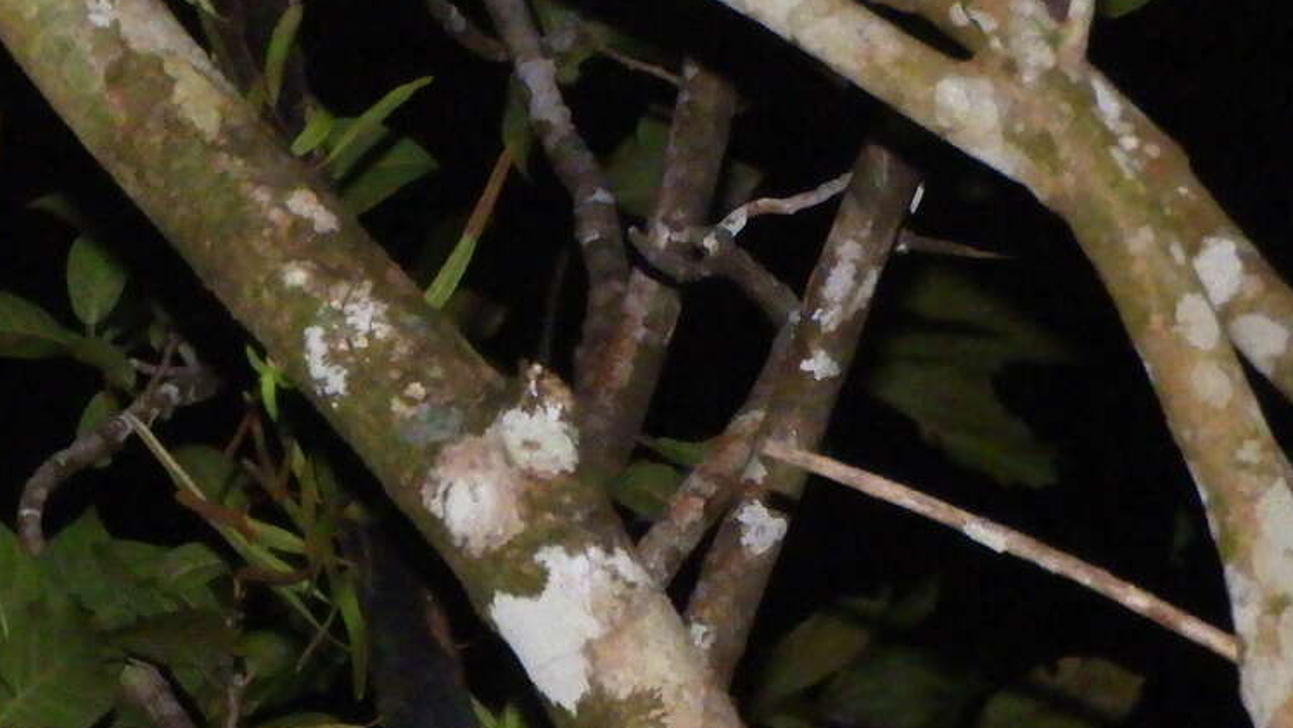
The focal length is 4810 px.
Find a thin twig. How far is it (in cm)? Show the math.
Pixel: (1013, 549)
Edges: (764, 452), (1236, 651)
Size in pixels = sqrt((1236 - 764)**2 + (651 - 452)**2) = 512 px
Real size ~ 16.6 cm
Depth = focal length * real size / size in pixels = 4810 * 16.6 / 512 = 155.9 cm
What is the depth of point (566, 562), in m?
1.57
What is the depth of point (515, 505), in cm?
157.5
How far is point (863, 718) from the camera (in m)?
2.44
